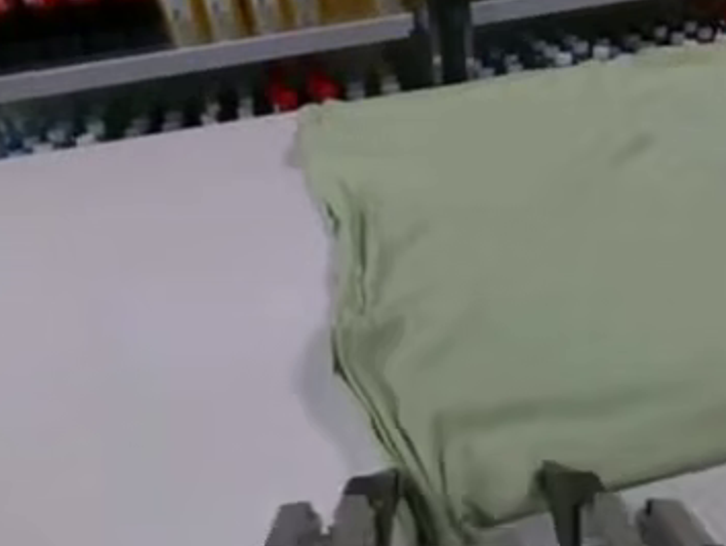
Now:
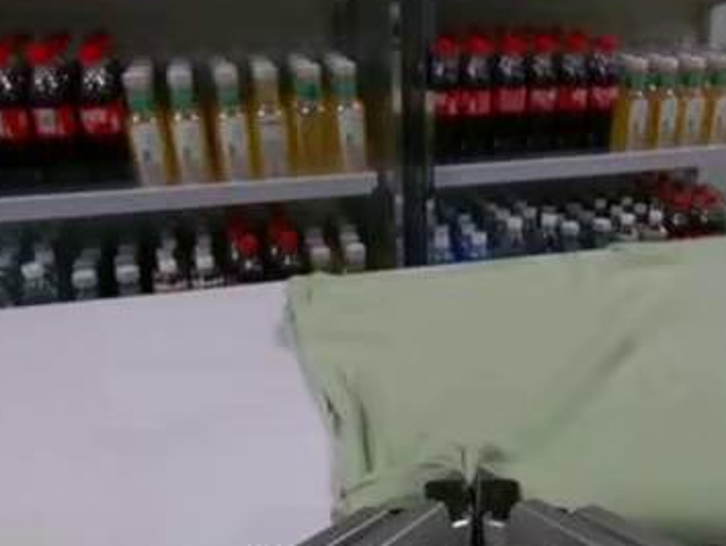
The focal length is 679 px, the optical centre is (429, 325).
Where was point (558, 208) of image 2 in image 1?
[613, 40]
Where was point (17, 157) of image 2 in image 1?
[54, 25]
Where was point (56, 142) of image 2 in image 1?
[87, 6]
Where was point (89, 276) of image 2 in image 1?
hidden
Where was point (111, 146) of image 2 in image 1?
[141, 6]
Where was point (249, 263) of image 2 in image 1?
hidden
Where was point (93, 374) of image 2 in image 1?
[110, 206]
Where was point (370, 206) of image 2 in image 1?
[411, 52]
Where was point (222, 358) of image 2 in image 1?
[229, 185]
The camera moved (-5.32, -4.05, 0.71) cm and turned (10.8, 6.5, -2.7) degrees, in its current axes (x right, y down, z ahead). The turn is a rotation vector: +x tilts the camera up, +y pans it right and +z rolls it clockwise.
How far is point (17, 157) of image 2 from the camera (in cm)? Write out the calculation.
Same point in image 1: (54, 25)
Lens distortion: small
Corrected for the turn = (54, 25) rotated by (-10.8, -6.5, 2.7) degrees = (-12, 134)
Shift in x = -12 - 17 = -29 px
Pixels from centre = -12 - 429 = -441 px
Depth = (focal length · move right - pixels from centre · move ahead) / shift = (679 · (-5.32) - (-441) · 0.71) / (-29) = (-3612.28 - (-313.11)) / (-29) = -3299.17 / (-29) = 113.8 cm
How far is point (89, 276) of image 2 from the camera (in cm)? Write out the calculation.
Same point in image 1: hidden, so can't triangulate
Depth ≈ 123.3 cm
